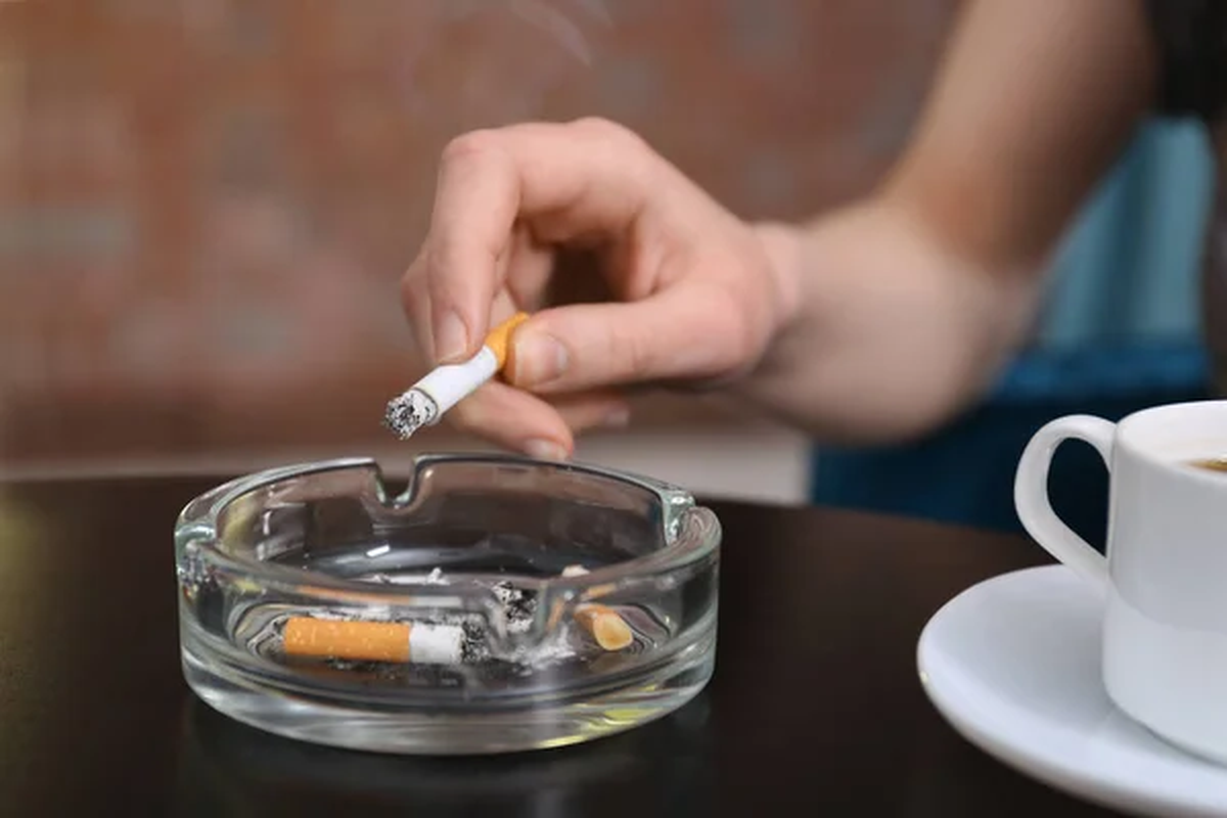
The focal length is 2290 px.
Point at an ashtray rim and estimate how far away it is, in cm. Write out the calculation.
Position in the image: (669, 559)
Edges: (174, 526), (718, 530)
Size in pixels = sqrt((718 - 174)**2 + (530 - 526)**2) = 544 px
Real size ~ 11.0 cm
Depth = focal length * real size / size in pixels = 2290 * 11.0 / 544 = 46.3 cm
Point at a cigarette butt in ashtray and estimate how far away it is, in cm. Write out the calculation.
Position in the image: (373, 641)
Edges: (283, 637), (463, 647)
Size in pixels = sqrt((463 - 283)**2 + (647 - 637)**2) = 180 px
Real size ~ 3.4 cm
Depth = focal length * real size / size in pixels = 2290 * 3.4 / 180 = 43.3 cm
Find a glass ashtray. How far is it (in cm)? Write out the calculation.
Position in the image: (446, 602)
Edges: (180, 602), (716, 602)
Size in pixels = 716 - 180 = 536 px
Real size ~ 10.3 cm
Depth = focal length * real size / size in pixels = 2290 * 10.3 / 536 = 44.0 cm
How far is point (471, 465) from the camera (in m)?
0.53
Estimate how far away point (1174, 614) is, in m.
0.41
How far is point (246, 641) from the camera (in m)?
0.44
